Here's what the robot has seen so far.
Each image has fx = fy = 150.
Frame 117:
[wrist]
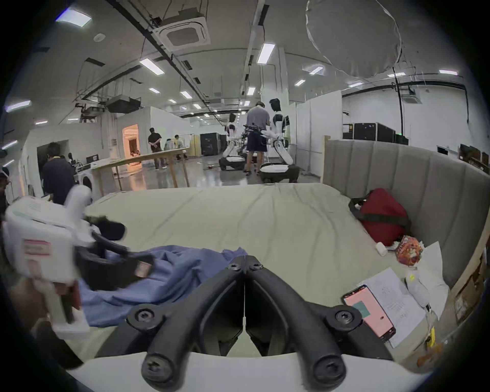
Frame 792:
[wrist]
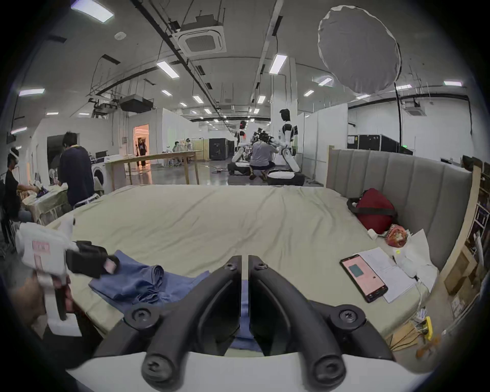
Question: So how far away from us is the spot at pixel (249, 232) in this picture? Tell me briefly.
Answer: I'd say 0.51 metres.

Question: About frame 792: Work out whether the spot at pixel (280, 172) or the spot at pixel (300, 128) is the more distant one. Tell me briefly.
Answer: The spot at pixel (300, 128), it's more distant.

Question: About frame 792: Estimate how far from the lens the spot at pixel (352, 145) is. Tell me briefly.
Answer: I'd say 3.55 metres.

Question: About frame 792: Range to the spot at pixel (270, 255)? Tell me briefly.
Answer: Maybe 0.39 metres.

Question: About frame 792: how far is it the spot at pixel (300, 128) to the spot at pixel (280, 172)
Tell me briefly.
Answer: Somewhere around 2.25 metres.

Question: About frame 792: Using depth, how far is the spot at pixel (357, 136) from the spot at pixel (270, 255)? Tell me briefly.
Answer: Best guess: 4.79 metres.

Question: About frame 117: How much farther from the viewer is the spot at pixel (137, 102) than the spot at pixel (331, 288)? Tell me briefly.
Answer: Looks like 4.49 metres.

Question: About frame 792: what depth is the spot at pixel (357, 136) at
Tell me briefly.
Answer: 3.25 metres or so.

